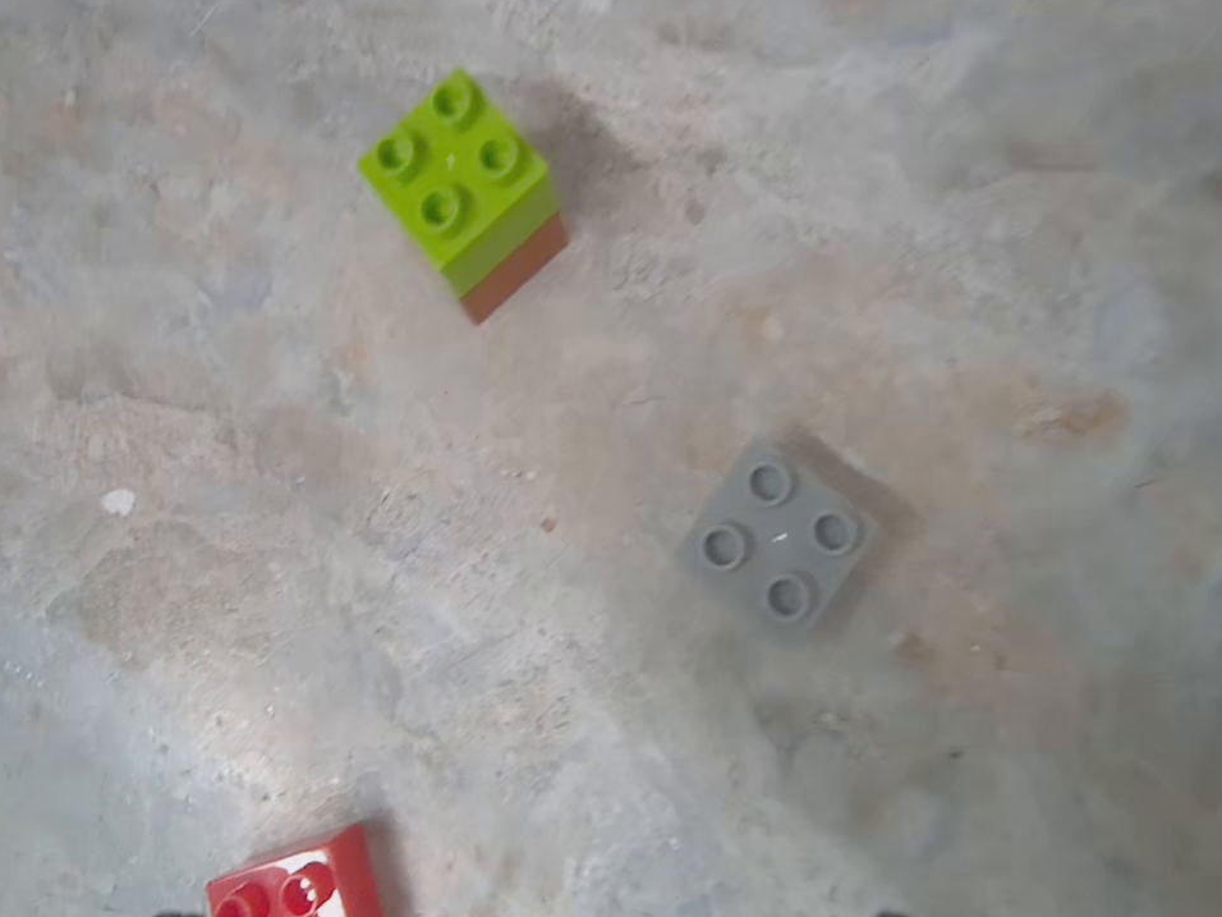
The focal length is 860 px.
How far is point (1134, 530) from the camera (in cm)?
19.3
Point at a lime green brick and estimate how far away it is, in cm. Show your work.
Pixel: (463, 183)
Edge pixels: (407, 229), (517, 134)
Span in the image = sqrt((517 - 407)^2 + (229 - 134)^2) = 145 px
Real span: about 3.1 cm
Depth = focal length * real span / span in the image = 860 * 3.1 / 145 = 18.4 cm
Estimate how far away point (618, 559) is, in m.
0.211
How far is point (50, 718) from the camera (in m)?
0.231
